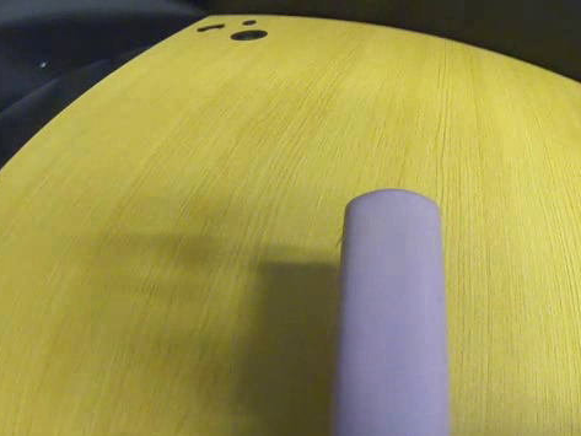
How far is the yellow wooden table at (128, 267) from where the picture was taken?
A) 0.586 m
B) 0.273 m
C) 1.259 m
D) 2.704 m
B
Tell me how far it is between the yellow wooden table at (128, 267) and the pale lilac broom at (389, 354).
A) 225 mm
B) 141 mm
A
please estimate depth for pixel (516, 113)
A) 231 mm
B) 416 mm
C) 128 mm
B
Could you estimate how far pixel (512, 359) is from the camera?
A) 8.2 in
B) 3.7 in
A
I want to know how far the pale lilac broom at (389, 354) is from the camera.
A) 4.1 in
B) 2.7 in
A
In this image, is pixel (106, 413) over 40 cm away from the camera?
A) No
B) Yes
A
